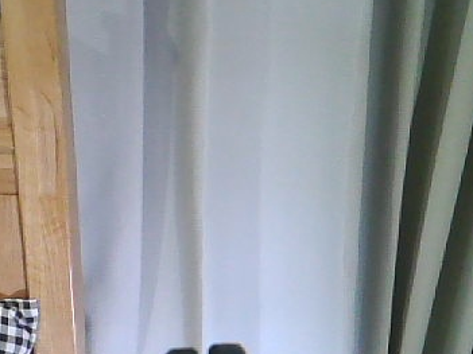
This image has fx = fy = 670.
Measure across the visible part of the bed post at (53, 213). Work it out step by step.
Physical span ~ 7.1 cm
Endpoints: (21, 216), (77, 211)
Apparent span = sqrt((77 - 21)**2 + (216 - 211)**2) = 56 px
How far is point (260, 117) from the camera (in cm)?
90.1
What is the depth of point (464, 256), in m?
1.094
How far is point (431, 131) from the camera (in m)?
1.009
